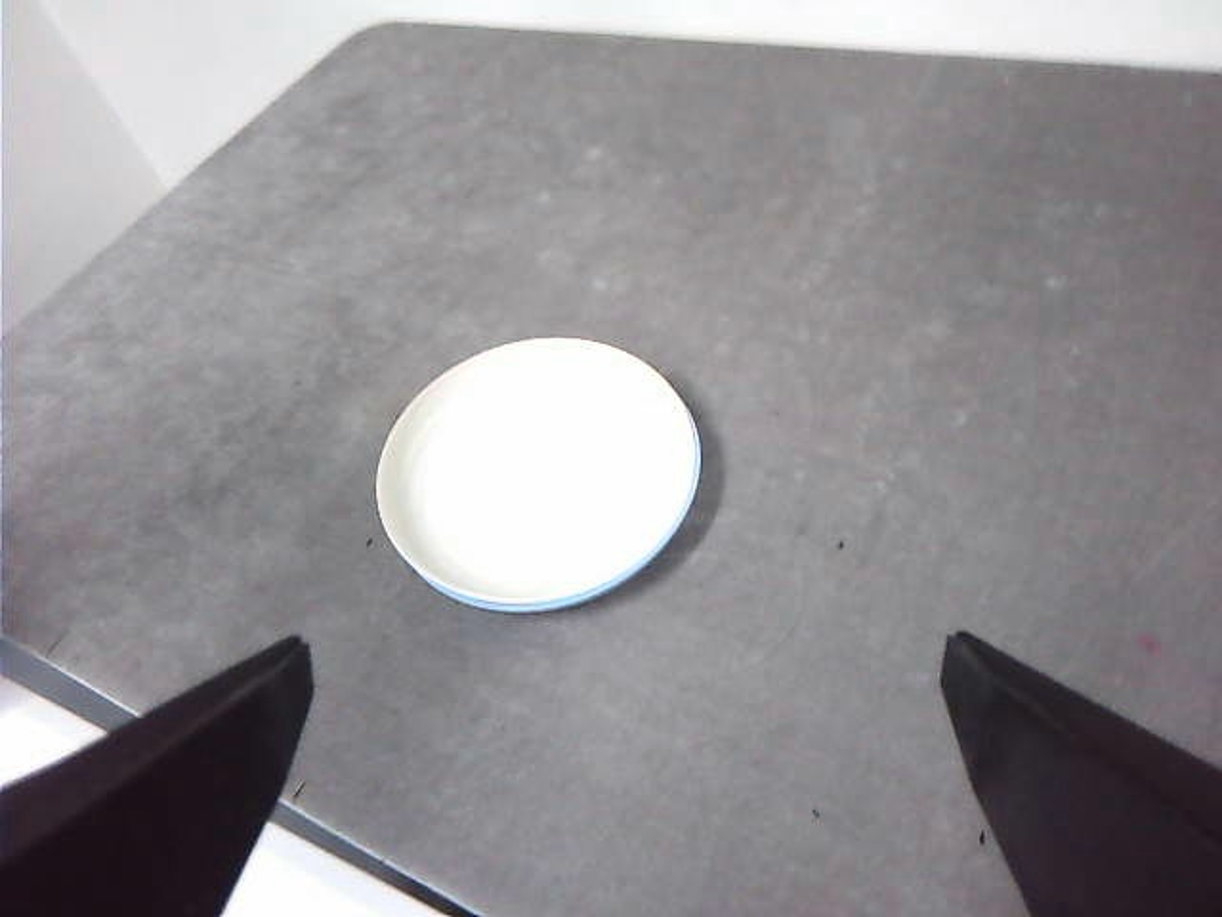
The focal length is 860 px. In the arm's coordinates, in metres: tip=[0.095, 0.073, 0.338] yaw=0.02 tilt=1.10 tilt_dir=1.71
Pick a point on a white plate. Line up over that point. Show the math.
White plate: at (541, 469)
Where the gripper would land: below the image
Offset right in the image ≈ -0.125 m
Offset up in the image ≈ 0.303 m
Image right, in the arm's axes = (cos(yaw), sin(yaw)) = (cos(0.02), sin(0.02)) = (1.000, 0.020)
Image up, in the arm's axes = (-sin(yaw), cos(yaw)) = (-0.020, 1.000)
Move = offset right * image right + offset up * image up = -0.125 * (1.000, 0.020) + 0.303 * (-0.020, 1.000) = (-0.131, 0.300) m
Target = tip + move = (0.095, 0.073) + (-0.131, 0.300) = (-0.036, 0.373) m
Distance to move = sqrt((-0.131)^2 + 0.300^2) = 0.327 m
Lined up before moving (within 0.02 m)? 0.327 >= 0.02, so no
